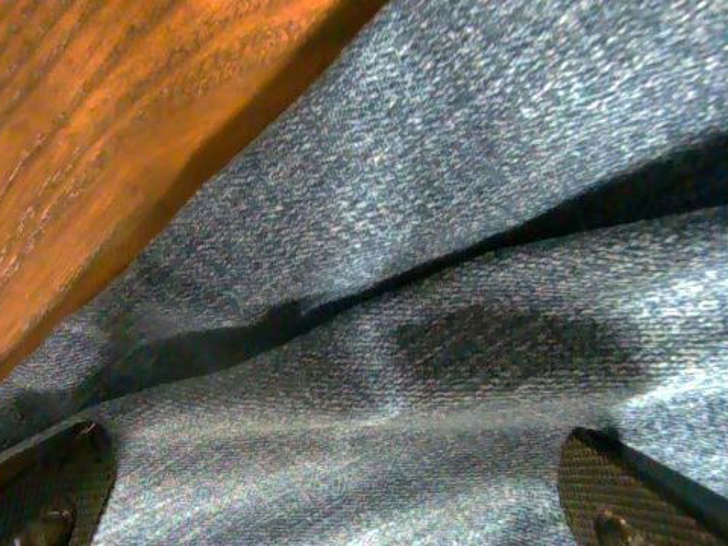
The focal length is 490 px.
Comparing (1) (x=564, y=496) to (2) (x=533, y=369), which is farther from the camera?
(1) (x=564, y=496)

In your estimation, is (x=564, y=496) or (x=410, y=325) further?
(x=564, y=496)

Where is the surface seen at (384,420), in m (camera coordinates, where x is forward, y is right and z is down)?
(0.081, 0.003, 0.024)

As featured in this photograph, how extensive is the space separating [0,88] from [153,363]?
0.051 meters

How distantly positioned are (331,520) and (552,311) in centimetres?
6.8

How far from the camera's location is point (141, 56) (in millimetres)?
68

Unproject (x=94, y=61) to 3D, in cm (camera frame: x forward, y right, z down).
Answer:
(6.9, -3.9, -3.1)

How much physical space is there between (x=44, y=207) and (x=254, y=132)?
0.041 meters

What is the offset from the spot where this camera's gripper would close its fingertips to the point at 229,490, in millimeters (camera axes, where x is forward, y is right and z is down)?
(4, -22, 10)

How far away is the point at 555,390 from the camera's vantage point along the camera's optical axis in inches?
2.88

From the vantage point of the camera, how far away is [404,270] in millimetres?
73

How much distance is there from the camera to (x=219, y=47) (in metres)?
0.067

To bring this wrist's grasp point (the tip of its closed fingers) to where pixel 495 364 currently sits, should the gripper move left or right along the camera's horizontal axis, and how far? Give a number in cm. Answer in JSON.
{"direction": "right", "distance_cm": 2.5}

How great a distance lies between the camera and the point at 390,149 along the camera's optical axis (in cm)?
6.2

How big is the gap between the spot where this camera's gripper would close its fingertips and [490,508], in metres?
0.033

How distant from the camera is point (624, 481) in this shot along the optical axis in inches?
3.10

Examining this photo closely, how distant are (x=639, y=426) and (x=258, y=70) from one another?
0.081 meters

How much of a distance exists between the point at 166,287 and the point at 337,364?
1.19 inches

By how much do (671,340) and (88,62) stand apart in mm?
90

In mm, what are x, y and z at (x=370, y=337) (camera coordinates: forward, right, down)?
(76, 1, 10)

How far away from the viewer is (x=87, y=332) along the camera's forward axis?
86mm

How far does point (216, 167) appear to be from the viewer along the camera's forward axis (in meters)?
0.076

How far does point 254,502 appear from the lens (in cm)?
10.1

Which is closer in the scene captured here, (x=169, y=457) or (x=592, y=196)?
(x=592, y=196)
